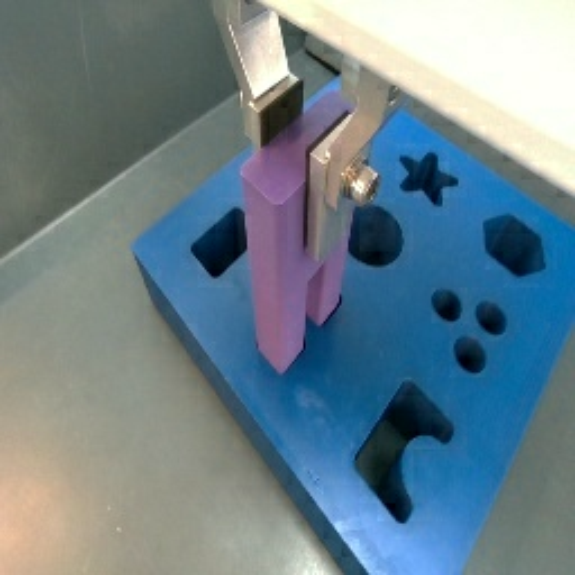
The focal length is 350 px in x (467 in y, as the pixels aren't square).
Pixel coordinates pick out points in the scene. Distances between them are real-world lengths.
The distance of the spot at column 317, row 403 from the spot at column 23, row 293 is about 246 mm.
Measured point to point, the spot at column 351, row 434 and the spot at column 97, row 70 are 295 mm apart.
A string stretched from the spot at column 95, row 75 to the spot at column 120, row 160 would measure 59 mm.
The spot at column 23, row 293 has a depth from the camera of 277 mm.
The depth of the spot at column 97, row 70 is 293 mm.
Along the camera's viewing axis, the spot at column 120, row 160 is 333 mm out.
